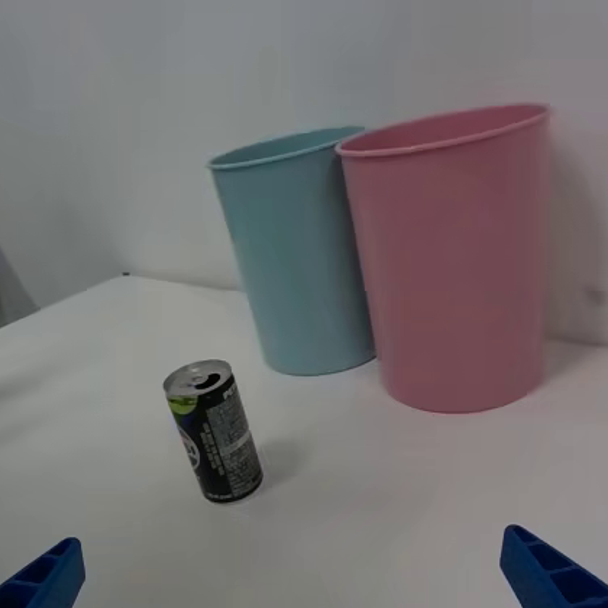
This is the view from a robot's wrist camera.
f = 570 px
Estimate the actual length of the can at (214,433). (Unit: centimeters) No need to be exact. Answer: Roughly 11 cm
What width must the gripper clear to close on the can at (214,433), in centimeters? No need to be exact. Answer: Roughly 5 cm
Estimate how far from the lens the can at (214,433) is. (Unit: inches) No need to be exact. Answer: Roughly 16 in
